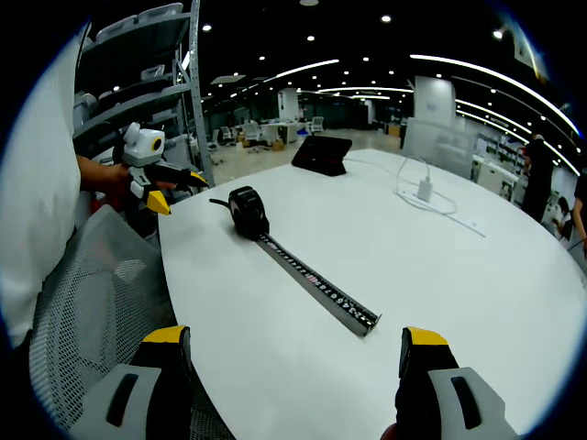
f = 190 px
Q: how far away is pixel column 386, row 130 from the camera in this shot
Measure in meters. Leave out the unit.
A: 4.621
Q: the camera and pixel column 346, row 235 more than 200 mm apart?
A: yes
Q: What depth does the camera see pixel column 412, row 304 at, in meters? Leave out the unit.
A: 0.205
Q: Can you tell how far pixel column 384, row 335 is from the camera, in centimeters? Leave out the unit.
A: 17.9
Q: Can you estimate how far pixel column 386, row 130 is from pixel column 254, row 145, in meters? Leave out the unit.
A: 3.761
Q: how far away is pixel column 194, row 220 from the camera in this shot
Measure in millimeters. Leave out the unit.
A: 446
